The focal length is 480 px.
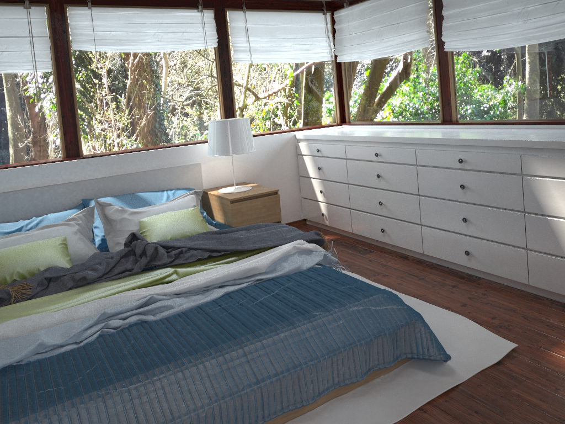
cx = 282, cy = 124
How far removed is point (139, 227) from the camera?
3.21 m

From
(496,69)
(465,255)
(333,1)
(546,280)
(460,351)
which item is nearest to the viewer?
(460,351)

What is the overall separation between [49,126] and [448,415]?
324 centimetres

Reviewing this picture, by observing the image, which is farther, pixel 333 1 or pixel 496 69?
pixel 333 1

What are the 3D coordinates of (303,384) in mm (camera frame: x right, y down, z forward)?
(80, 976, 1809)

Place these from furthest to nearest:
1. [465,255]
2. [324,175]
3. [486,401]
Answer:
[324,175]
[465,255]
[486,401]

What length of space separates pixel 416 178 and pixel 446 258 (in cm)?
56

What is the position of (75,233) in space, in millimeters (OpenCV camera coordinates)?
(-1331, 701, 3093)

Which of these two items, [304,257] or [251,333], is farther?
[304,257]

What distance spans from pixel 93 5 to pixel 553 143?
11.1ft

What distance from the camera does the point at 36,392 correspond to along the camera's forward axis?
164cm

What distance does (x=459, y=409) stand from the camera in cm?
181

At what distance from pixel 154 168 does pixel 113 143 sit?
1.27ft

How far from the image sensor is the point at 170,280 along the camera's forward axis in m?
2.48

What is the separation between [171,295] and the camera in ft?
7.48

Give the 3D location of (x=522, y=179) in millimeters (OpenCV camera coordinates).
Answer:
(1339, 305, 2690)

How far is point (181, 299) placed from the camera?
224 cm

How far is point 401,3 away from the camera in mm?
4173

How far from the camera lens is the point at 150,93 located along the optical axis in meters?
4.08

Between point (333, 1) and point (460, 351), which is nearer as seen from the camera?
point (460, 351)

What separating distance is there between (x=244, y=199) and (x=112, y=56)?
1.59 metres

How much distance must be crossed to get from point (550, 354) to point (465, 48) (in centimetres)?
222

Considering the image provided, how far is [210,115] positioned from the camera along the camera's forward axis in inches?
172
